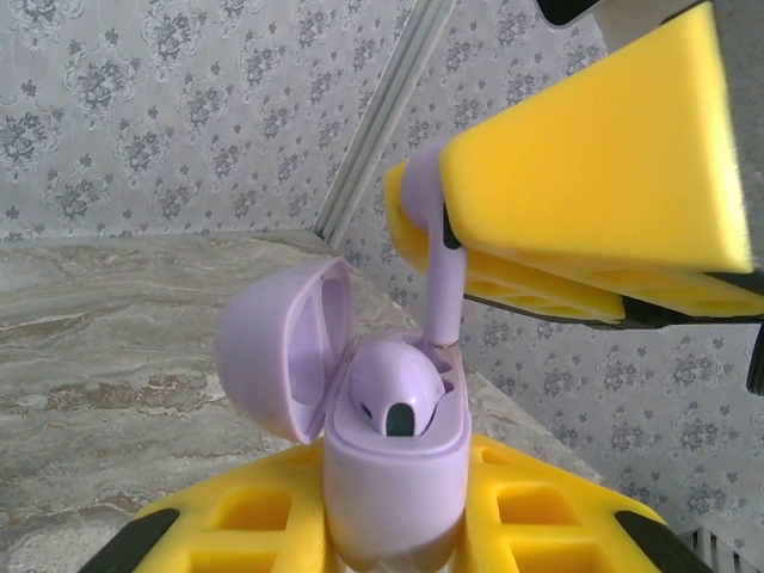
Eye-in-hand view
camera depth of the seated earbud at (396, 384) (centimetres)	6.0
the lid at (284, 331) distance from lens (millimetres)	59
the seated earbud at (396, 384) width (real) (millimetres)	13
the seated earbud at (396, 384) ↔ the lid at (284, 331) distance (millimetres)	16
